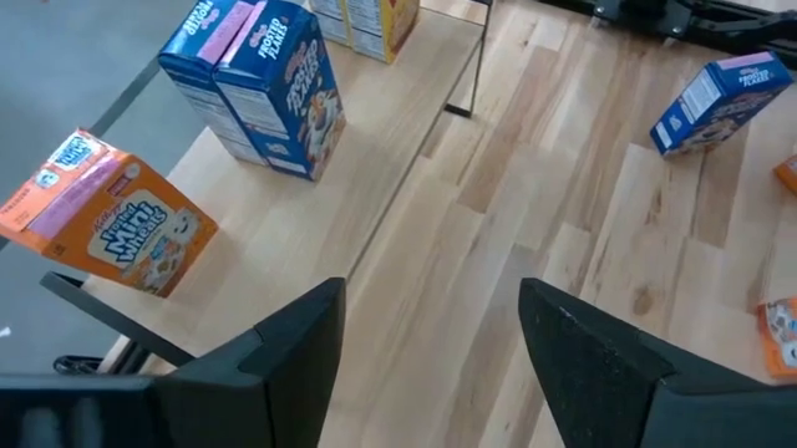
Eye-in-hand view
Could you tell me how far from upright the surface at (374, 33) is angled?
1 degree.
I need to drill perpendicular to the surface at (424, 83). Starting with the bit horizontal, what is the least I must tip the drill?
89 degrees.
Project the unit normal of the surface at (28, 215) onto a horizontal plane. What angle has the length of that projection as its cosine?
88 degrees.
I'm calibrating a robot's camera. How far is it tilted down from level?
67 degrees.
